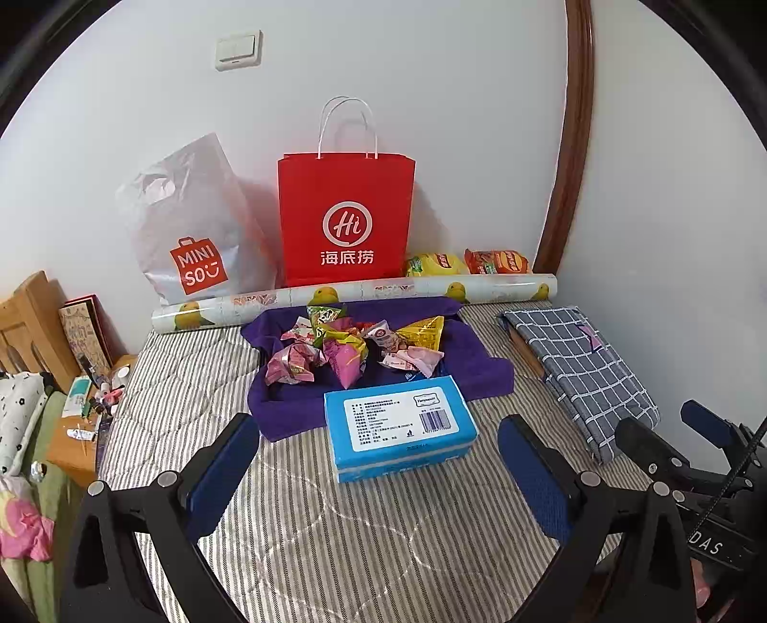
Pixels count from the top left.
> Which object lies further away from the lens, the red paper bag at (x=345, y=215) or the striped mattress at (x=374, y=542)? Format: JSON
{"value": "red paper bag"}
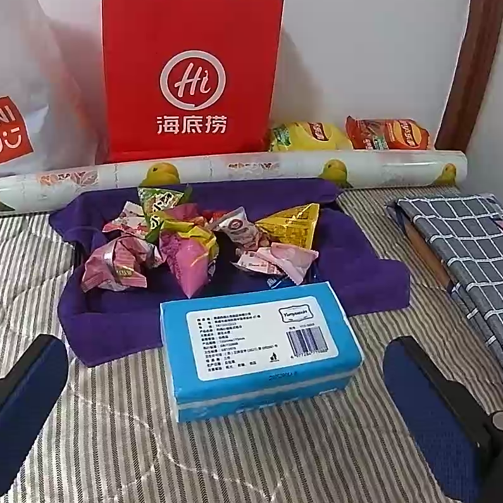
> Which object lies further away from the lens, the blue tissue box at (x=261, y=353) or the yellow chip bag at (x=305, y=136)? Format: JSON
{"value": "yellow chip bag"}
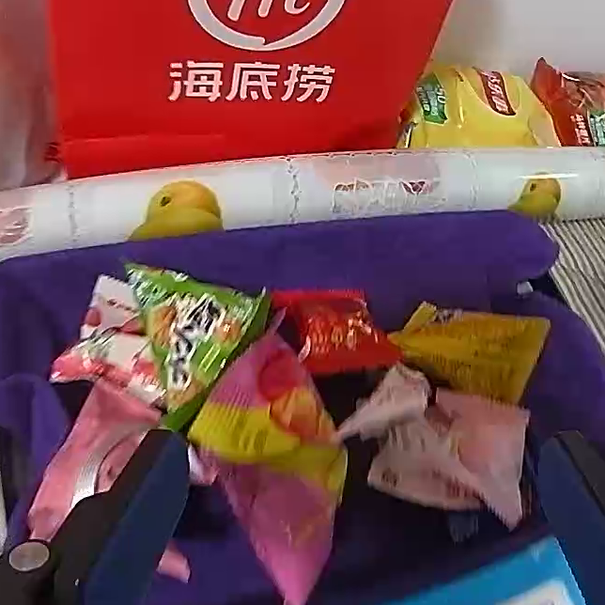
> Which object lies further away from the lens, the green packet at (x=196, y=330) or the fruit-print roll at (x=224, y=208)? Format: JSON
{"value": "fruit-print roll"}
